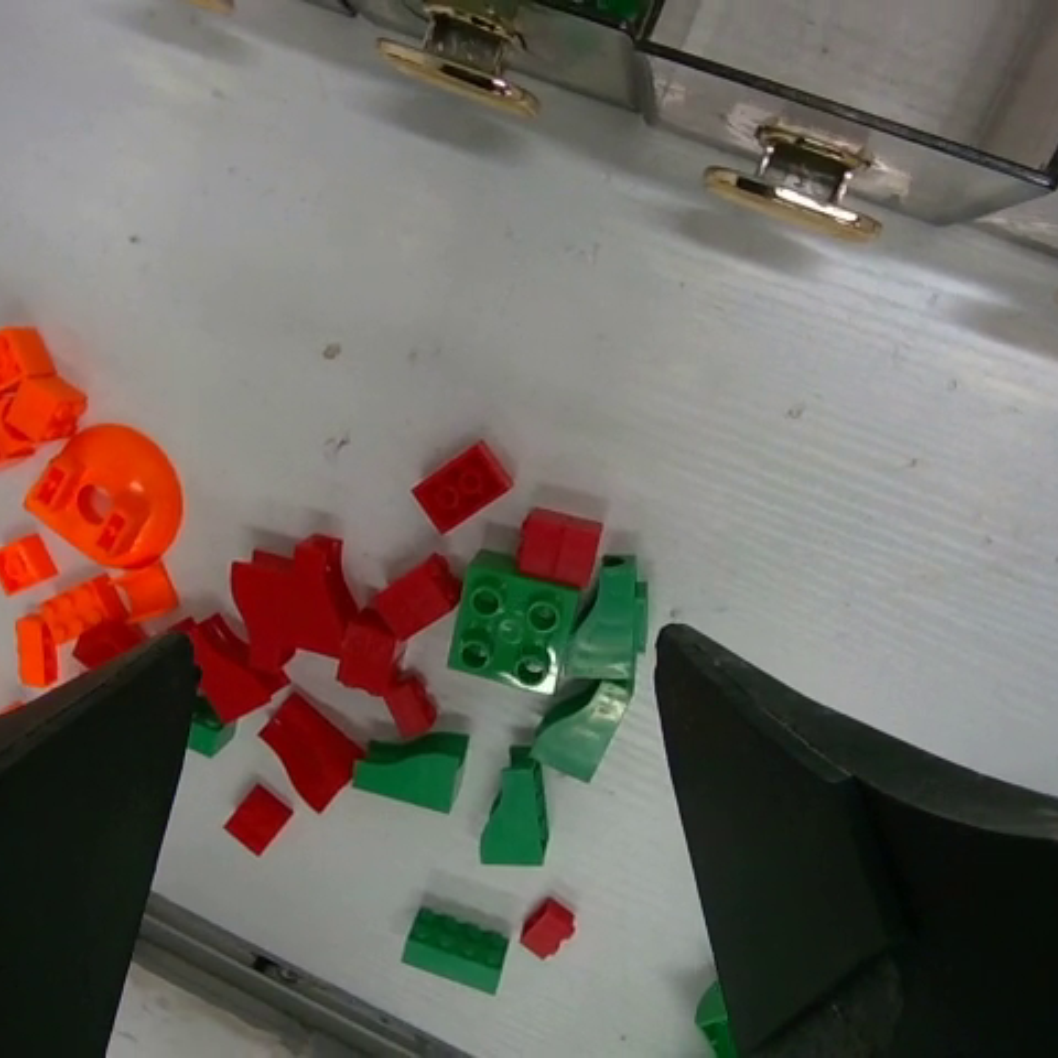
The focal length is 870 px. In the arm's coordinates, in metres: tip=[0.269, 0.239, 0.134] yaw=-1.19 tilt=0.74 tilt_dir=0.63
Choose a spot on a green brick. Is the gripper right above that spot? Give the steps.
Green brick: pixel (516, 618)
Going straight down, the gripper lands at: (514, 550)
Gap right in the image ≈ 0.001 m
Gap up in the image ≈ -0.019 m
Image right, in the arm's axes = (cos(yaw), sin(yaw)) = (cos(-1.19), sin(-1.19)) = (0.372, -0.928)
Image up, in the arm's axes = (-sin(yaw), cos(yaw)) = (0.928, 0.372)
Move = gap right · image right + gap up · image up = 0.001 · (0.372, -0.928) + (-0.019) · (0.928, 0.372) = (-0.017, -0.008) m
Target = tip + move = (0.269, 0.239) + (-0.017, -0.008) = (0.252, 0.231) m
Length of the move = √((-0.017)² + (-0.008)²) = 0.019 m
Lined up (within 0.02 m)? 0.019 < 0.02, so yes
